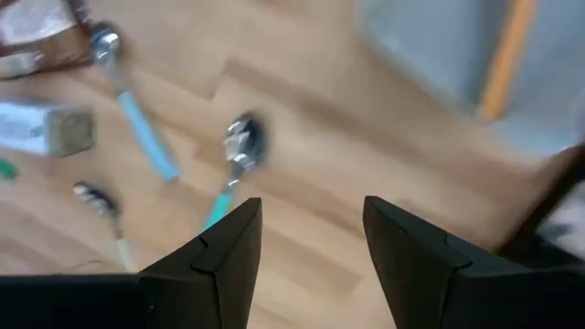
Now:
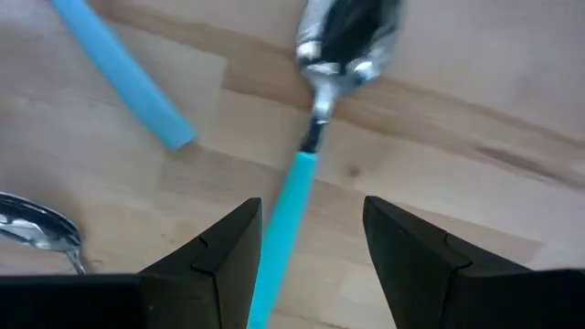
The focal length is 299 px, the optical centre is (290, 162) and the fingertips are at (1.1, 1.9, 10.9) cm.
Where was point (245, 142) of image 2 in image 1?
[200, 182]
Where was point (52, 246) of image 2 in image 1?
[106, 213]
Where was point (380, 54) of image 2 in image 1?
[256, 152]
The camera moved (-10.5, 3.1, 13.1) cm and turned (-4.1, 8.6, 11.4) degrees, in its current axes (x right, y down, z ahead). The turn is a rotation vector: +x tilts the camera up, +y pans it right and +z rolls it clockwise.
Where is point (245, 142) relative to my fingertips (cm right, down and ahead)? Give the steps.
Match in image 1: (200, 182)
Lens distortion: small
With the camera's turn undone = (200, 182) rotated by (4.1, -8.6, -11.4) degrees = (153, 184)
Disparity in x = 153 - 245 = -92 px
Pixels from centre = 153 - 290 = -137 px
Depth = (focal length · move right - pixels from centre · move ahead) / disparity = (299 · (-10.5) - (-137) · 13.1) / (-92) = (-3139.5 - (-1794.7)) / (-92) = -1344.8 / (-92) = 14.6 cm
Right of the camera = (x - centre x) · depth / focal length = (245 - 290) · 14.6 / 299 = -2.2 cm
Down from the camera = (y - centre y) · depth / focal length = (142 - 162) · 14.6 / 299 = -1.0 cm
From the fingertips = (right, down, depth) - fingertips = (-2.2, -1.0, 14.6) - (1.1, 1.9, 10.9) = (-3.3, -2.9, 3.7) cm
If I closed now, would that point be between the fingertips? no
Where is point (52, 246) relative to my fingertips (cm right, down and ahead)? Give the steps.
Match in image 1: (106, 213)
Lens distortion: small
With the camera's turn undone = (106, 213) rotated by (4.1, -8.6, -11.4) degrees = (55, 239)
Disparity in y = 239 - 246 = -7 px, too small to triangulate
Estimated depth ≈ 15.3 cm
Right of the camera ≈ -12.4 cm
Down from the camera ≈ 4.4 cm
From the fingertips = (right, down, depth) - fingertips = (-12.4, 4.4, 15.3) - (1.1, 1.9, 10.9) = (-13.5, 2.5, 4.4) cm
If I closed now, would that point be between the fingertips? no
